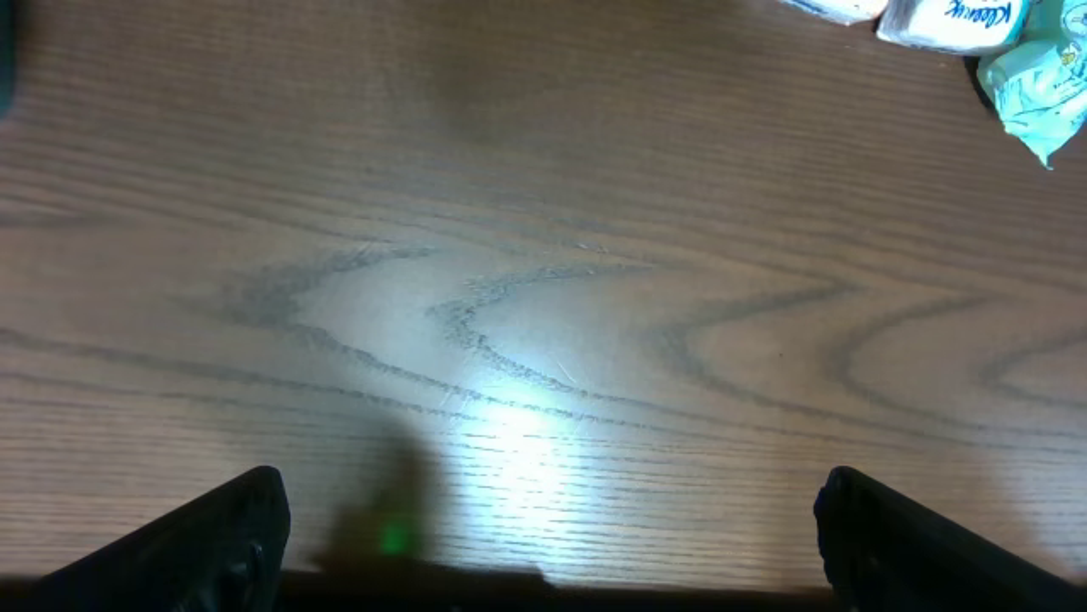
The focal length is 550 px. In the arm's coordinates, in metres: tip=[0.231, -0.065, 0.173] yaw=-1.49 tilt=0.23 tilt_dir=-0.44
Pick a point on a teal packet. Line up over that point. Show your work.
Teal packet: at (1031, 79)
Going straight down, the gripper lands at: (502, 278)
Error right in the picture ≈ 0.230 m
Error up in the picture ≈ 0.095 m
Picture right, in the arm's axes = (cos(yaw), sin(yaw)) = (cos(-1.49), sin(-1.49)) = (0.081, -0.997)
Picture up, in the arm's axes = (-sin(yaw), cos(yaw)) = (0.997, 0.081)
Move = error right × picture right + error up × picture up = 0.230 × (0.081, -0.997) + 0.095 × (0.997, 0.081) = (0.113, -0.222) m
New position = tip + move = (0.231, -0.065) + (0.113, -0.222) = (0.344, -0.287) m
Distance to move = √(0.113² + (-0.222)²) = 0.249 m
Lined up already (within 0.02 m)? 0.249 ≥ 0.02, so no
